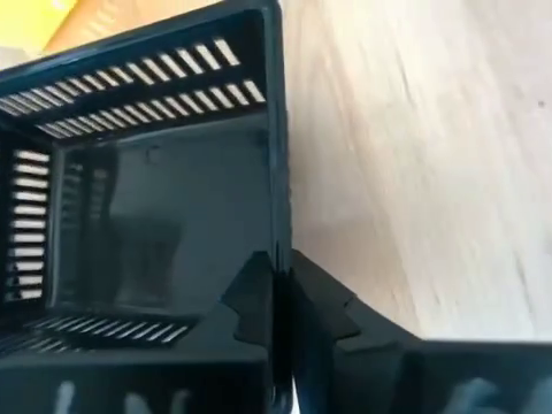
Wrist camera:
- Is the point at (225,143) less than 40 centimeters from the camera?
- Yes.
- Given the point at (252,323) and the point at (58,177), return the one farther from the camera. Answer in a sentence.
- Looking at the point at (252,323) and the point at (58,177), the one further back is the point at (58,177).
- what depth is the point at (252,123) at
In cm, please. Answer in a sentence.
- By my estimate, the point at (252,123) is 16.1 centimeters from the camera.
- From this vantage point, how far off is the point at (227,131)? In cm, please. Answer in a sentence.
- The estimated depth of the point at (227,131) from the camera is 16.4 centimeters.
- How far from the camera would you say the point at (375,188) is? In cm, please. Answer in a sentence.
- The point at (375,188) appears at a camera distance of 15.1 centimeters.
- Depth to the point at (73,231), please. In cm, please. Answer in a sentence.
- The estimated depth of the point at (73,231) from the camera is 18.1 centimeters.
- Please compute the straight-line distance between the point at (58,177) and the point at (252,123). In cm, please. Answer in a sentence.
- The direct distance between the point at (58,177) and the point at (252,123) works out to 10.9 centimeters.
